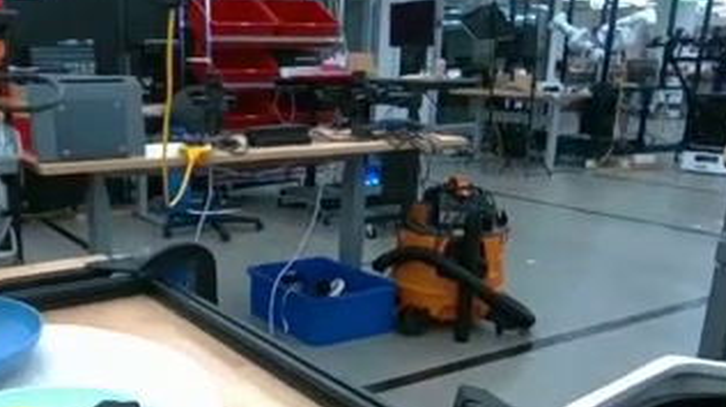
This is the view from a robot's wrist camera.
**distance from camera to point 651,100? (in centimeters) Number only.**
600.1

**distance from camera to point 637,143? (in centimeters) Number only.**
600.9

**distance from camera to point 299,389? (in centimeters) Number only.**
55.9

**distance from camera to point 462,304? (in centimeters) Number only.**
289.2

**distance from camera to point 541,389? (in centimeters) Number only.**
250.3

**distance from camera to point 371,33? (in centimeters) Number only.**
548.0

